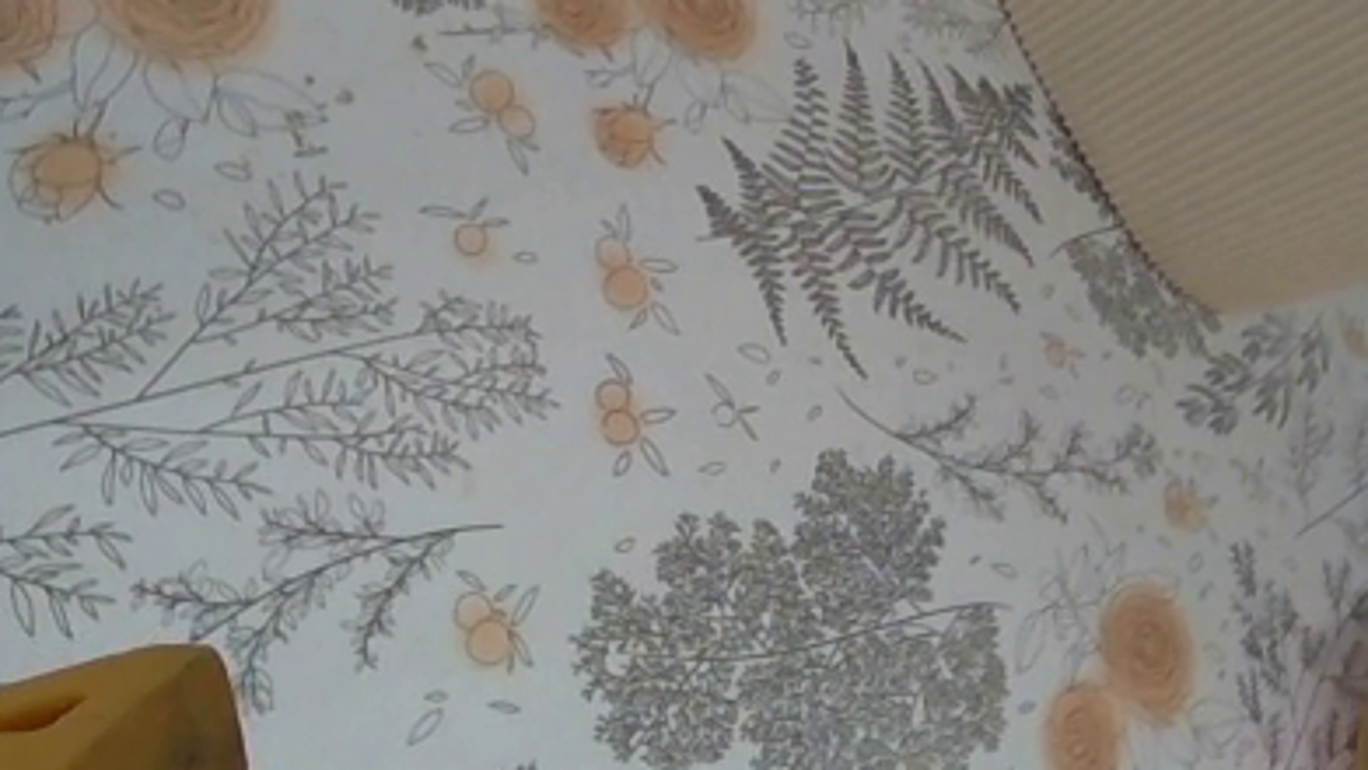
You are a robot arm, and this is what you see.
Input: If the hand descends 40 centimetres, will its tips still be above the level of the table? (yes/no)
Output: No
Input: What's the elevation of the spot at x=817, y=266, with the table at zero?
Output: About 0.0 centimetres
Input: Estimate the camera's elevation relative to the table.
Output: About 29.2 centimetres
